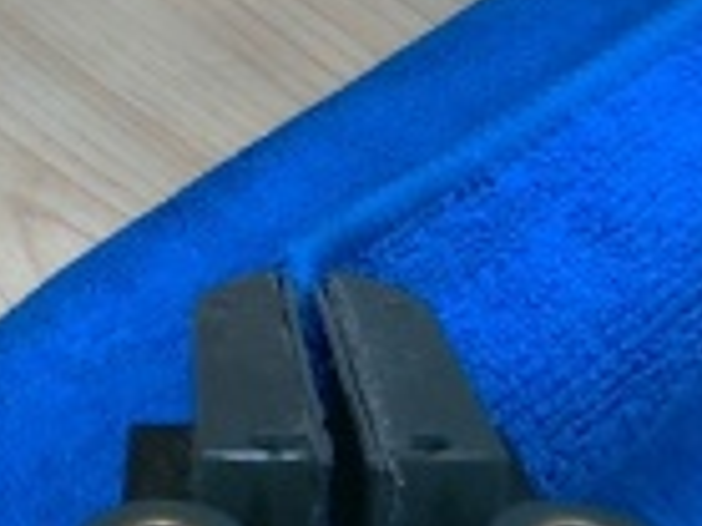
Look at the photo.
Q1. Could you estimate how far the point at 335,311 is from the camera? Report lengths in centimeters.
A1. Roughly 10 cm from the viewpoint.

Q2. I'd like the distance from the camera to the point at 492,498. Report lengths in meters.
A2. Estimated at 0.08 m.

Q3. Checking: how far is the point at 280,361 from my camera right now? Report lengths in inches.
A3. 3 in, roughly.

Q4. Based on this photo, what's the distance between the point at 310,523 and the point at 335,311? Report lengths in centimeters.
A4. That's roughly 3 cm.

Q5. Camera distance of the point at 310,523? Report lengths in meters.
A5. I'd say 0.08 m.

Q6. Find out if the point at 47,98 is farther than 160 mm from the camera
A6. yes

